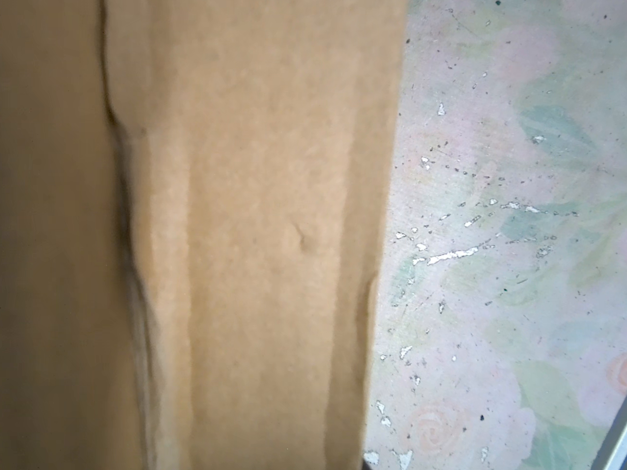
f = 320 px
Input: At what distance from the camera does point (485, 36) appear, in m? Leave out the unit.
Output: 0.233
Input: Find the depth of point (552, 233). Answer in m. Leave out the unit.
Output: 0.248
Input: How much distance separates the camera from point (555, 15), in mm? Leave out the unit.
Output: 238
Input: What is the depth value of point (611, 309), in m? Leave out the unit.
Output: 0.257
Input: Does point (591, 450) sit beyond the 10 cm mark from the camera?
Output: Yep
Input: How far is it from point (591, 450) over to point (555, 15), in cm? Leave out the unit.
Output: 27.3
